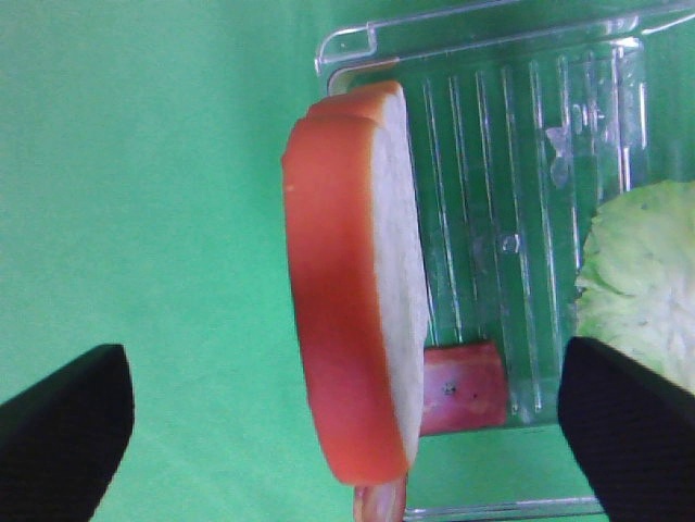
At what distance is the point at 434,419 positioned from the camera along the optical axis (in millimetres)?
260

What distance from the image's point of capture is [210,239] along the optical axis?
0.26 m

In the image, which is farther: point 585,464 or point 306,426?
point 306,426

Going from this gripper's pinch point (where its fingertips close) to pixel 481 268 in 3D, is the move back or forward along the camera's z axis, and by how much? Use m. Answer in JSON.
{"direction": "forward", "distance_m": 0.124}

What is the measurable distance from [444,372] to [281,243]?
0.324ft

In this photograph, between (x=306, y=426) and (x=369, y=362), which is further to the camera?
(x=306, y=426)

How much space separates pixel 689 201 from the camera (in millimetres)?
195

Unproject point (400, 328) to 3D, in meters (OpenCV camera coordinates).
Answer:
(0.013, 0.023, 0.132)

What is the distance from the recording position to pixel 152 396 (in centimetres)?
27.8

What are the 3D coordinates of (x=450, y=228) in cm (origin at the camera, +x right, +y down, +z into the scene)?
(4.7, -0.4, 24.2)

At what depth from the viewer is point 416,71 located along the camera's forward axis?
0.749ft

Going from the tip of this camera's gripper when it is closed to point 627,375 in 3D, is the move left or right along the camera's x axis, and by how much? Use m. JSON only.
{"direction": "right", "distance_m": 0.051}

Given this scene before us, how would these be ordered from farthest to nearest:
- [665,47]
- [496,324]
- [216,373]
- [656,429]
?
[216,373] → [496,324] → [665,47] → [656,429]

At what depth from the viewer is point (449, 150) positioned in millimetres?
234

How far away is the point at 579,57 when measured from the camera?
22.1 cm

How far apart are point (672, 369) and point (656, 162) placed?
0.286 feet

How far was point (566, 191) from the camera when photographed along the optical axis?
0.767ft

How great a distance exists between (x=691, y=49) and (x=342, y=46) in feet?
0.47

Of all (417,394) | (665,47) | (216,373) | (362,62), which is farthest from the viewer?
(216,373)

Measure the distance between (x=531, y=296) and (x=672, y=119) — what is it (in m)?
0.09

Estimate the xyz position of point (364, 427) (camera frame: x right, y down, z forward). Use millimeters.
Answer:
(4, 41, 116)

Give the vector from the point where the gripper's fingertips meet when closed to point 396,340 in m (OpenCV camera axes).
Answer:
(0.012, -0.007, 0.005)

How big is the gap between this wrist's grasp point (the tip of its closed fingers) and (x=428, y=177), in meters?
0.14

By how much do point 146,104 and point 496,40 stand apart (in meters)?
0.15

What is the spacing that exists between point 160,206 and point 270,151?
60 mm

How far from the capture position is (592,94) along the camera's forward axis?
8.83 inches

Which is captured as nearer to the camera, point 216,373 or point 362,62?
point 362,62
